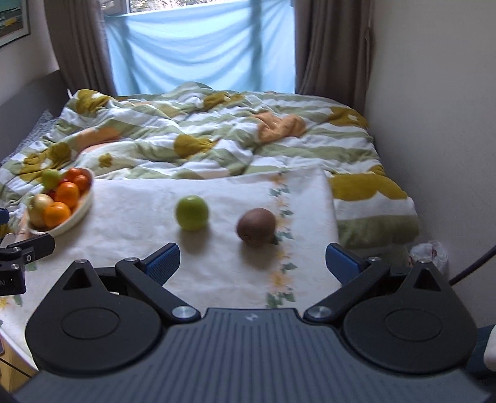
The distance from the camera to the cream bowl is 34.1 cm.
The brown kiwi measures 5.4 cm across.
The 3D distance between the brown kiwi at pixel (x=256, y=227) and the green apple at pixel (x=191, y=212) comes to 9.4 cm.
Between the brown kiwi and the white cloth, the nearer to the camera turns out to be the brown kiwi.
